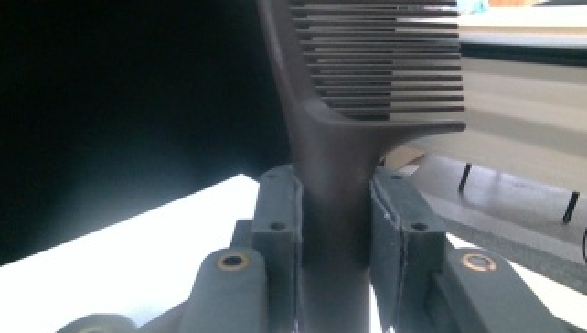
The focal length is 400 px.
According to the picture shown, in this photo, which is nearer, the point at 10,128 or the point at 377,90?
the point at 377,90

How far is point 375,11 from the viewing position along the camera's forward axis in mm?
87

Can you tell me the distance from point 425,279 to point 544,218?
1777 millimetres

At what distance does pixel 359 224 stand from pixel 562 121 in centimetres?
137.4

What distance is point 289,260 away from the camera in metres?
0.07

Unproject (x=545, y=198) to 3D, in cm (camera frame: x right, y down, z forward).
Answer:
(107.4, 13.7, 167.2)

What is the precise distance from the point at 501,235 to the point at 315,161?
1.63 meters

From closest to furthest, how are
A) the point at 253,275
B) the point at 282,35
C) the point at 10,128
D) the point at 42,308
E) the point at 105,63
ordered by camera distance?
1. the point at 253,275
2. the point at 282,35
3. the point at 42,308
4. the point at 10,128
5. the point at 105,63

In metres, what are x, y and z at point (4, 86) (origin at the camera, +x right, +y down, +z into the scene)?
(-0.506, -0.139, 0.696)

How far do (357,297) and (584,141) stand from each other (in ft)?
4.50

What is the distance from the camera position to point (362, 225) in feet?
0.29

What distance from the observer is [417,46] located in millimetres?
89

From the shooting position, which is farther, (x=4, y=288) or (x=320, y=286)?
(x=4, y=288)

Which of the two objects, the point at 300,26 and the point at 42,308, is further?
the point at 42,308

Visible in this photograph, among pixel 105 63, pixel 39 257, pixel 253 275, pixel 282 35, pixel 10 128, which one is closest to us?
pixel 253 275

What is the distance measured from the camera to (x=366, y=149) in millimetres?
87

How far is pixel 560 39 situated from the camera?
898 millimetres

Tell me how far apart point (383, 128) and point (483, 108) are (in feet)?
4.80

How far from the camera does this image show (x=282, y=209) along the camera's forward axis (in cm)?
8.2

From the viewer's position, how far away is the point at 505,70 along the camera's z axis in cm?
128.3

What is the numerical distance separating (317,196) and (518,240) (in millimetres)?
1613

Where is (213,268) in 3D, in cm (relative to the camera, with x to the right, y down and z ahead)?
(-1.4, 1.7, 6.7)

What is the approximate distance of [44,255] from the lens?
1.397 ft
